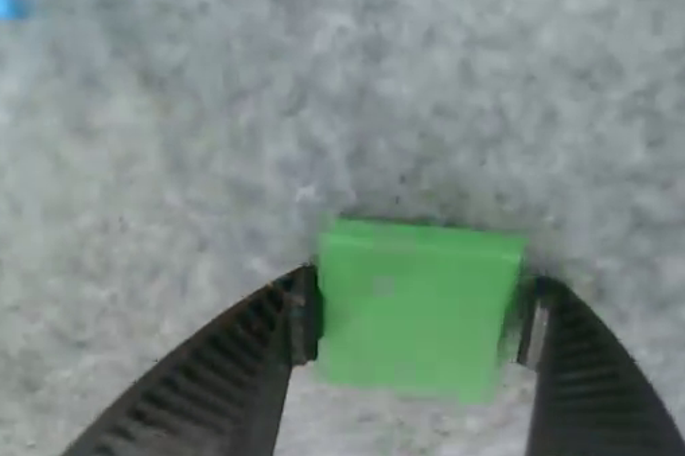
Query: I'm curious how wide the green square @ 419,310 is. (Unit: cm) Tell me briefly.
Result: The green square @ 419,310 is roughly 4 centimeters across.
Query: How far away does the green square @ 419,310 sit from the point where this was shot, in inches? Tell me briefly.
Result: Measured from the camera, the green square @ 419,310 is 5 inches away.
